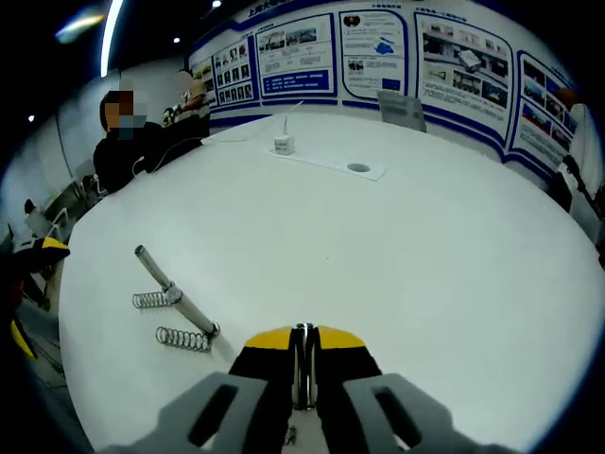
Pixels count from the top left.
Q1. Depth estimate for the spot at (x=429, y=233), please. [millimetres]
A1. 209 millimetres

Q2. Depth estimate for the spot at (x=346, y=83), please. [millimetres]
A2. 1616 millimetres

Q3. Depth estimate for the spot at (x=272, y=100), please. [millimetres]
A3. 2257 millimetres

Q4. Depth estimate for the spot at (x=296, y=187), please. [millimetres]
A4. 297 millimetres

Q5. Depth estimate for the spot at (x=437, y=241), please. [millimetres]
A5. 197 millimetres

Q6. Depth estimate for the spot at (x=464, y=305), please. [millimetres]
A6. 134 millimetres

